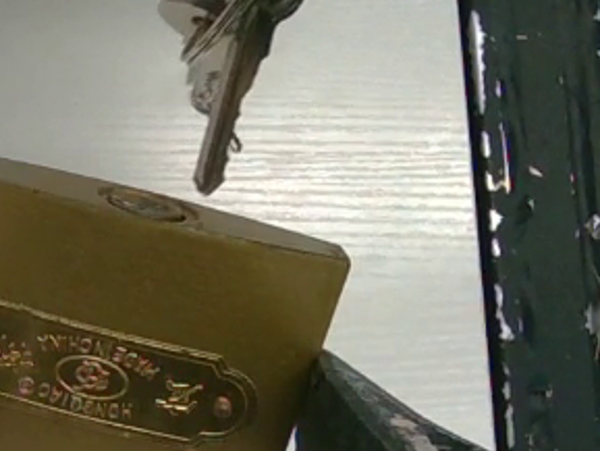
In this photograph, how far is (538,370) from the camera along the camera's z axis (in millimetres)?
416

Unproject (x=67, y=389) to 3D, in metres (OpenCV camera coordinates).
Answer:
(-0.034, 0.024, 0.128)

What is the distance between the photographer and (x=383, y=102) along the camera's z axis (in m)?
0.421

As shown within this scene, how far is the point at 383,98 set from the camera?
1.381 feet

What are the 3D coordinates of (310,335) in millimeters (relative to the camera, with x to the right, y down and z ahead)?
(1, 16, 136)

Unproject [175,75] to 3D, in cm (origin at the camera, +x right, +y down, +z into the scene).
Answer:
(-5.6, -6.7, 40.0)

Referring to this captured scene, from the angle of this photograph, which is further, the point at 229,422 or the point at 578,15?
the point at 578,15

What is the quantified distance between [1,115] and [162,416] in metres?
0.281

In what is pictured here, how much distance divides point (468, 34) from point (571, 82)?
0.165 ft

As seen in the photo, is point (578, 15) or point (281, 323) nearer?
point (281, 323)

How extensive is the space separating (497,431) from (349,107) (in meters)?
0.154

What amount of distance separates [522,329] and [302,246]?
29.9 centimetres

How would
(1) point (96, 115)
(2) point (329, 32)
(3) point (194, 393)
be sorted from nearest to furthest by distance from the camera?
(3) point (194, 393)
(1) point (96, 115)
(2) point (329, 32)

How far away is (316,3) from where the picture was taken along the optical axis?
16.57 inches

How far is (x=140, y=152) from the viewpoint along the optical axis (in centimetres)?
39.1

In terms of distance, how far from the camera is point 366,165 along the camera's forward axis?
41.4 centimetres

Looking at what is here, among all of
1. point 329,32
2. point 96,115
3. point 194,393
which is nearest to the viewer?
point 194,393

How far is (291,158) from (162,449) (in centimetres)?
28.1

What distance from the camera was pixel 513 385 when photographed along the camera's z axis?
41.3cm

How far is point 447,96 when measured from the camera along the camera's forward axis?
42.8cm

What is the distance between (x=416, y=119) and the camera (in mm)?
423

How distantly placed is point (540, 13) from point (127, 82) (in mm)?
190

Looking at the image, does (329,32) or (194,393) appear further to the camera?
(329,32)
